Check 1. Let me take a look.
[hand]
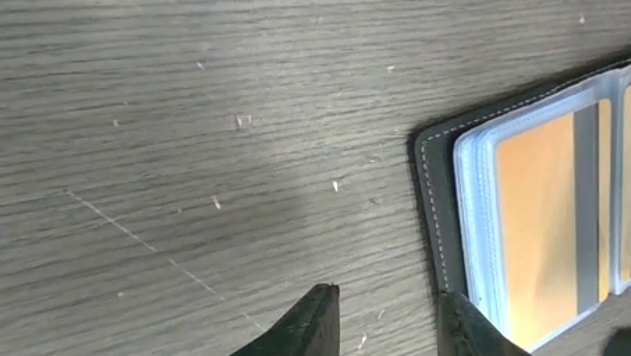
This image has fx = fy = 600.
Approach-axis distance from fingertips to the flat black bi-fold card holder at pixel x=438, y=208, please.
4.6 cm.
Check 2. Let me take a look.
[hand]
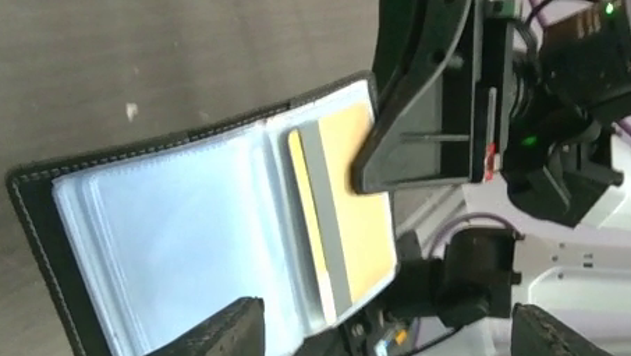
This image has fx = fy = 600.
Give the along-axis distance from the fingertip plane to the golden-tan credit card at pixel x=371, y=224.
10.1 cm.
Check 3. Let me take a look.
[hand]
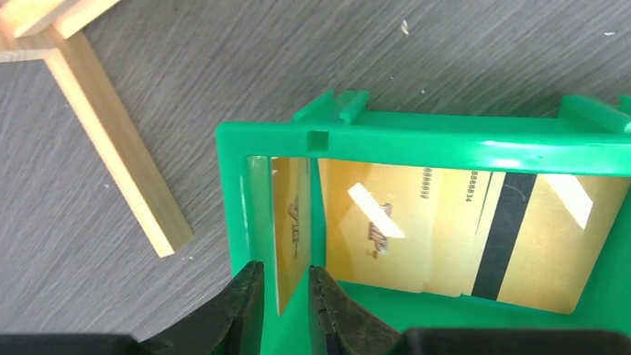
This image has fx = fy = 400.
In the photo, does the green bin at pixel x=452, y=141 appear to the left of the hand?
No.
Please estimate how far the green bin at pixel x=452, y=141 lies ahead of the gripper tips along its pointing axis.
0.6 cm.
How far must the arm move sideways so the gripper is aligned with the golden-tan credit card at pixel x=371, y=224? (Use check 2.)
0.9 cm to the left.
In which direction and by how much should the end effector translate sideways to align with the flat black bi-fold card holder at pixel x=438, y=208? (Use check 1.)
1.6 cm to the right.
